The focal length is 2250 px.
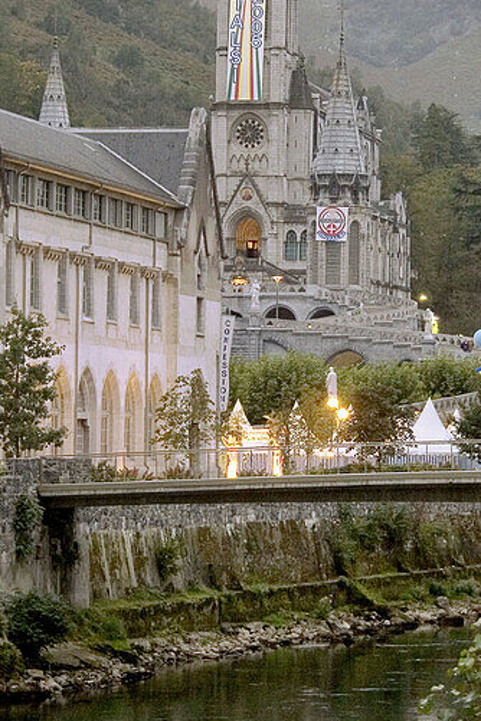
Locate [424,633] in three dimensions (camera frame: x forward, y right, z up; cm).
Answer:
(7177, 581, -866)

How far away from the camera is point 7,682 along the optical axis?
53.2 m

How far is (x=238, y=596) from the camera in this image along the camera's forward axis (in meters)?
69.3

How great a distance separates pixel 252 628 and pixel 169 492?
10.9 metres

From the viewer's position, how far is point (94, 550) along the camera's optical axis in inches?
2484

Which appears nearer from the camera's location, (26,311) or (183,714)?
(183,714)

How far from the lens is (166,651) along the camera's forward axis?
61838mm

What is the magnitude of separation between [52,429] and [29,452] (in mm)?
1889

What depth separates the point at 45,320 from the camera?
236 ft

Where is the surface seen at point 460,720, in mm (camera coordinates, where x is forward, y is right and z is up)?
(20092, 1943, -3185)

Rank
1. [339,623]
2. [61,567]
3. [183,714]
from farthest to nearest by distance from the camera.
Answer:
[339,623], [61,567], [183,714]

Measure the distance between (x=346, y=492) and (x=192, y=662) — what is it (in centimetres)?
723

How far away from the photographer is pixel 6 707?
51.3 m

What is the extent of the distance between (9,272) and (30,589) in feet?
66.0

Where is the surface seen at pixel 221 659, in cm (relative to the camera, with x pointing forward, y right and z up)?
(6293, -54, -832)

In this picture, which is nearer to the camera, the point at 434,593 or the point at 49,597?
the point at 49,597

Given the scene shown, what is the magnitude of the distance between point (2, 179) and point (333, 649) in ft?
64.6

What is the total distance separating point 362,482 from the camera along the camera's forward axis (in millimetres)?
57421

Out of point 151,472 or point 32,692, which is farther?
point 151,472

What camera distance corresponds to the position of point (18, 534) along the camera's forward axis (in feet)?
190

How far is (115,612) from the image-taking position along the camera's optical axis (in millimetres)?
61976

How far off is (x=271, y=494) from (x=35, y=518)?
20.7 feet

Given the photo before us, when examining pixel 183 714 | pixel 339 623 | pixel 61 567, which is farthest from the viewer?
pixel 339 623
